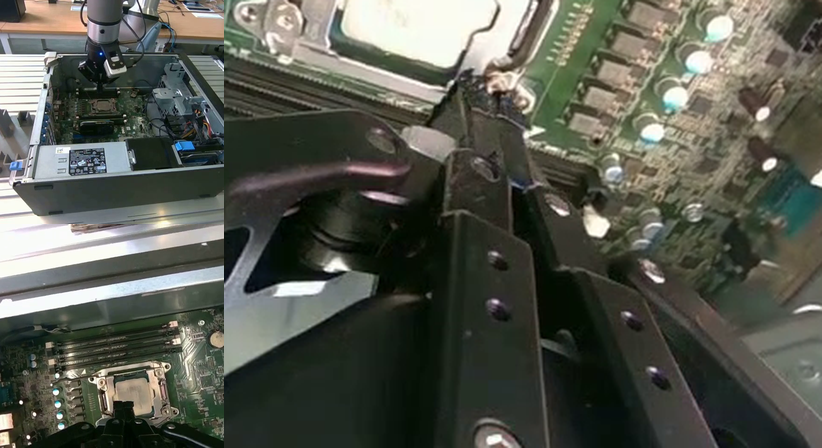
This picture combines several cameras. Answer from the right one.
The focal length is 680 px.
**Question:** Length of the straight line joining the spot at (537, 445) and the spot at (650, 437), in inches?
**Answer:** roughly 0.6 in

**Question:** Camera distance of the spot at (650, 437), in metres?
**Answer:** roughly 0.077 m

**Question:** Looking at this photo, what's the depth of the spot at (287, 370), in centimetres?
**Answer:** roughly 6.8 cm

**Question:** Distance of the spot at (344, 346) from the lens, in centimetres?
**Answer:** roughly 7.5 cm

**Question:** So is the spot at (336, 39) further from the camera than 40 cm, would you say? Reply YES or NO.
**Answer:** NO

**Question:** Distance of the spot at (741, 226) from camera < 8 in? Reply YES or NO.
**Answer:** NO

